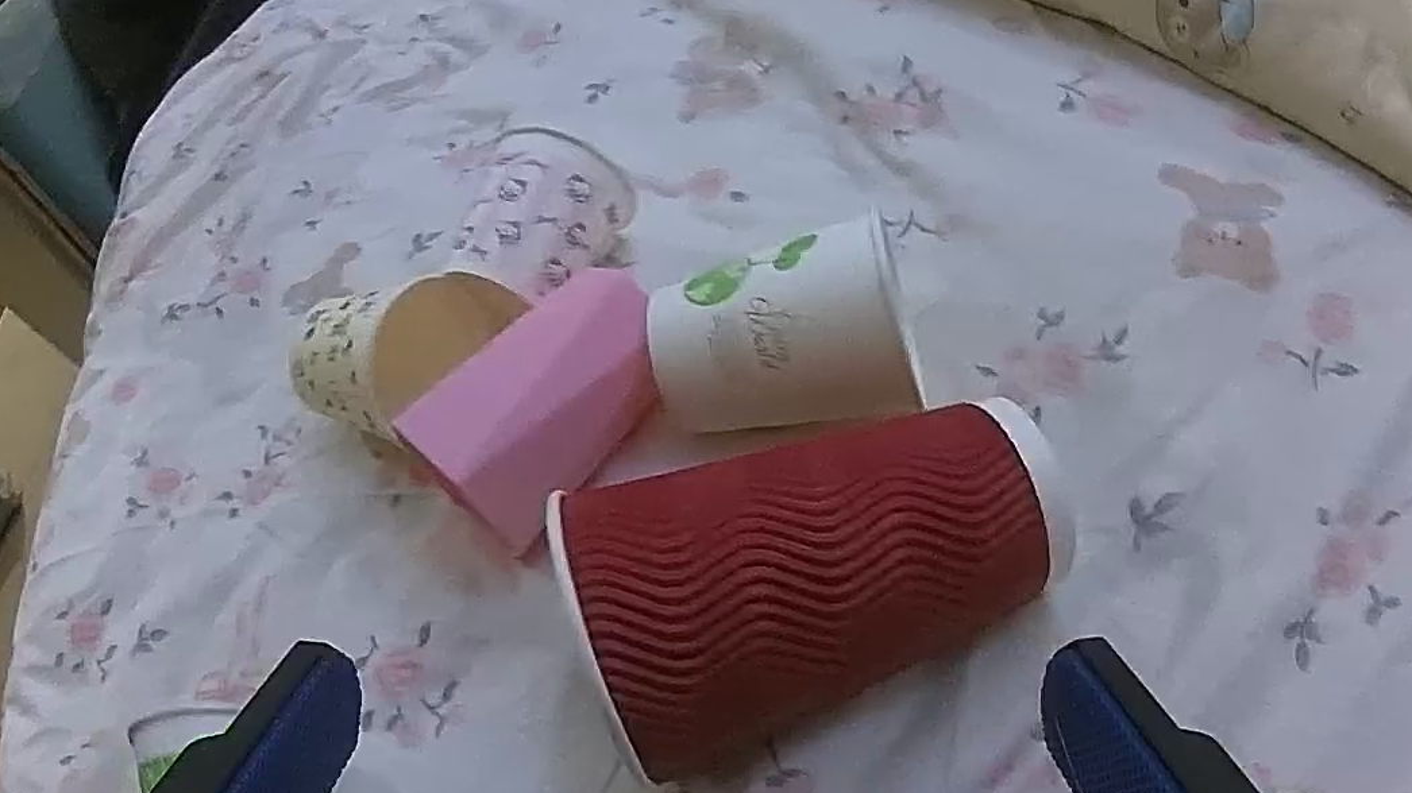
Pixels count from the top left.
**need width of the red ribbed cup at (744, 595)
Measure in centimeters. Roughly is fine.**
7

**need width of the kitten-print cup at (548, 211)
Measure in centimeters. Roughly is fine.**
6

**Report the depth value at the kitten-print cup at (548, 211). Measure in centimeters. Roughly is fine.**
32

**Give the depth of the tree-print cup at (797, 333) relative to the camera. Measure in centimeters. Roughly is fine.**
25

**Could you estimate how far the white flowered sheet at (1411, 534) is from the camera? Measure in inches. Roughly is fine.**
7

